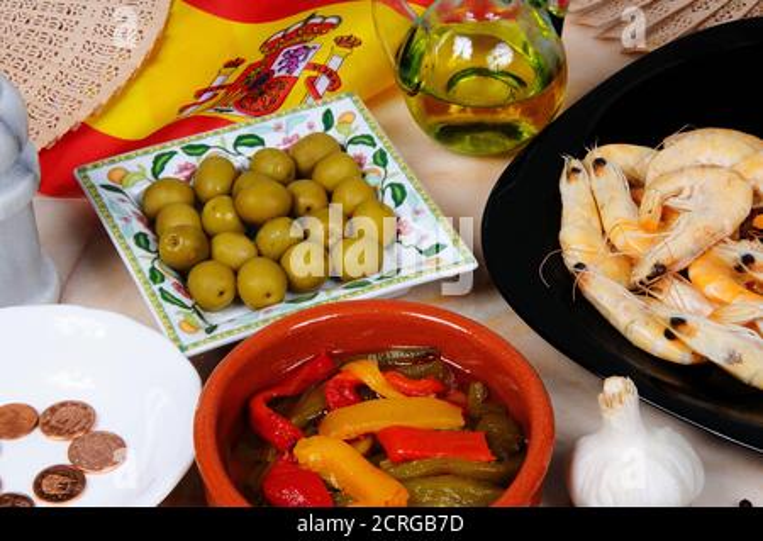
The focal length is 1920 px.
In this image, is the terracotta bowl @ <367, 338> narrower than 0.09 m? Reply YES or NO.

NO

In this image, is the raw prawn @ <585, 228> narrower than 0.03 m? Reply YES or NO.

YES

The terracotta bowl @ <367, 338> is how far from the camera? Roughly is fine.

approximately 0.71 m

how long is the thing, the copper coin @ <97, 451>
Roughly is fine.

approximately 0.02 m

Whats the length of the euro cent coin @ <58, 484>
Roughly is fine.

approximately 0.02 m

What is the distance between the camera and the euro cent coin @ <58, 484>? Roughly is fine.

approximately 0.71 m

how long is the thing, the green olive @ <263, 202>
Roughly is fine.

approximately 0.02 m

